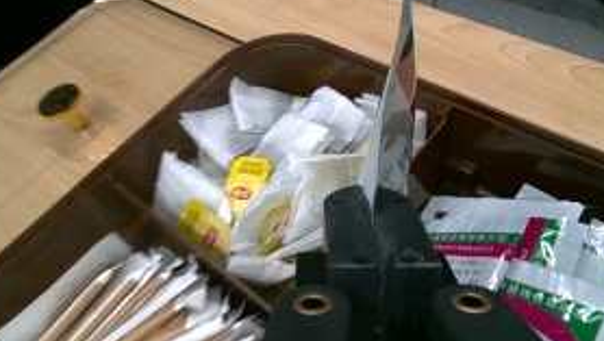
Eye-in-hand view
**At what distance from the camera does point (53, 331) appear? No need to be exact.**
22 cm

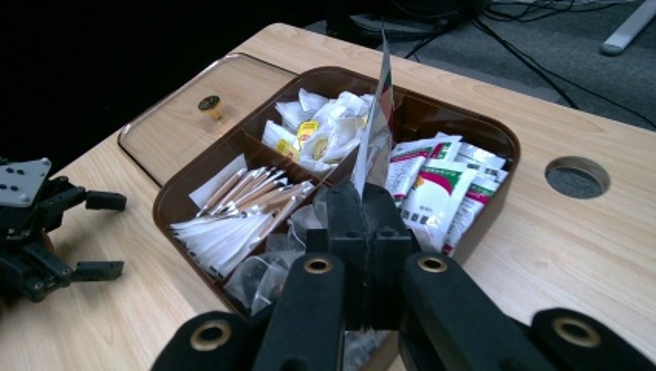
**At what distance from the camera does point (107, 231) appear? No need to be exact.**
40 cm

